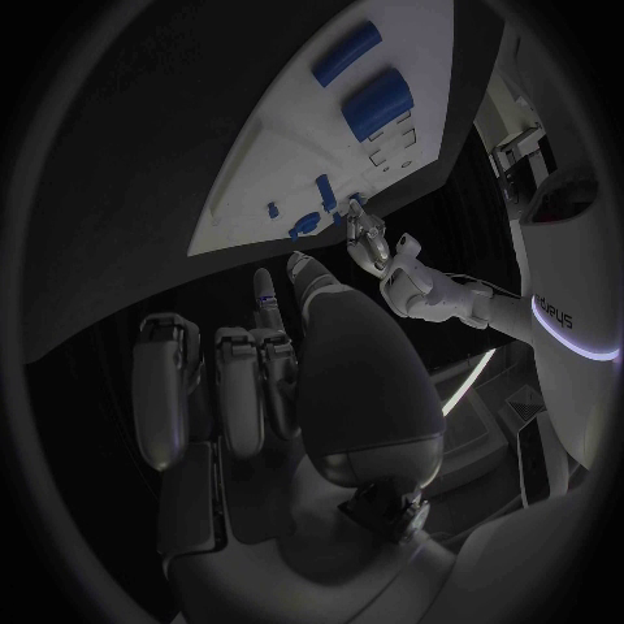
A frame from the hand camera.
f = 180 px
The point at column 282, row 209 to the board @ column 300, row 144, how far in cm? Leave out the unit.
12.1

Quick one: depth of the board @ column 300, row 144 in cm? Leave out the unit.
13.4

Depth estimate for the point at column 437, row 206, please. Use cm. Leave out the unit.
89.3

